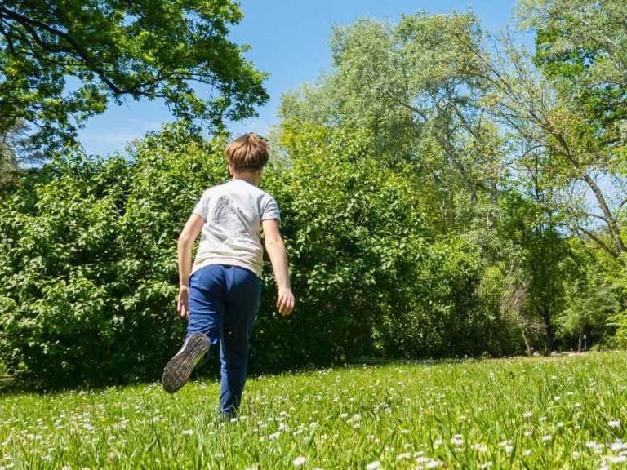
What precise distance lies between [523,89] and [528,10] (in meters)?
3.53

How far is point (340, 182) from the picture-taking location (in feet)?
50.5

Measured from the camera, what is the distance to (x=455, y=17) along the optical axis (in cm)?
2858

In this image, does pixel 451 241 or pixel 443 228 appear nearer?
pixel 451 241

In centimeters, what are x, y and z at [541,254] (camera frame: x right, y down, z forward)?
(1502, 127, 3775)

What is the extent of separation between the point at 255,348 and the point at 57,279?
487cm

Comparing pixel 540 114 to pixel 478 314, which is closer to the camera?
pixel 478 314

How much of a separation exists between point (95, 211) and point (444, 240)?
18137 millimetres

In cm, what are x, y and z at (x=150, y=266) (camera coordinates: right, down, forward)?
(-374, 72, 1242)

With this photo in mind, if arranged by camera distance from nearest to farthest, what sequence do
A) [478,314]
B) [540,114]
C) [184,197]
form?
[184,197], [478,314], [540,114]

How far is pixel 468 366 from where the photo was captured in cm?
911

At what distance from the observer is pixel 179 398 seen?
21.8 ft

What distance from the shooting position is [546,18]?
25.2m

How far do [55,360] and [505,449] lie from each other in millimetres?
12386

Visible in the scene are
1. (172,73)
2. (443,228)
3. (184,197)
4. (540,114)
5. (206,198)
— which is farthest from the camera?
(443,228)

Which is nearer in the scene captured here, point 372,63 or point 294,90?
point 372,63

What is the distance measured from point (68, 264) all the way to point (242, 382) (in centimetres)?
913

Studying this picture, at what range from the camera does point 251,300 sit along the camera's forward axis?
4.07m

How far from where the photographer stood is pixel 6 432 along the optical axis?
4698 millimetres

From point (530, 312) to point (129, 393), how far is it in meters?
37.3

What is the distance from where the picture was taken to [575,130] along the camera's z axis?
28.5m

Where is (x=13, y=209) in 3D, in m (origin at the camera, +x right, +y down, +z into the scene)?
(-7.41, -0.63, 13.11)

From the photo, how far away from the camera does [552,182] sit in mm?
31236
